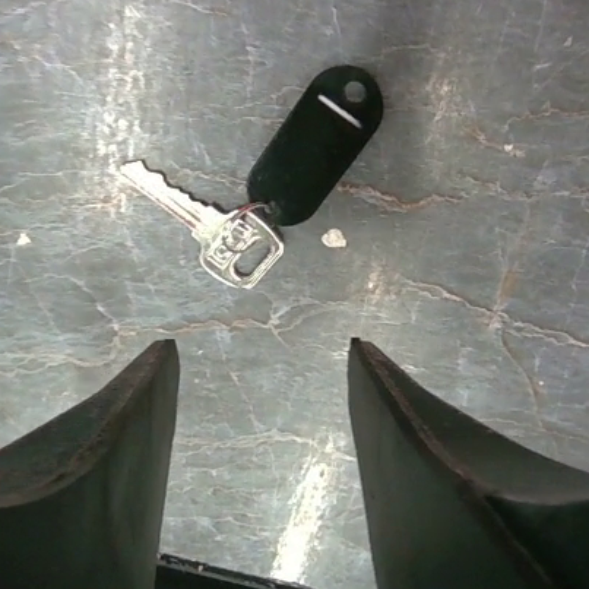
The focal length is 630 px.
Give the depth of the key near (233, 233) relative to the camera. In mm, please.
192 mm
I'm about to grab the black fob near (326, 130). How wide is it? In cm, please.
2.2 cm
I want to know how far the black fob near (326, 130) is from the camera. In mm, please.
172 mm
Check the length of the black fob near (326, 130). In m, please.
0.048 m
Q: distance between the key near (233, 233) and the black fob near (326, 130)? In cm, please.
4.2 cm
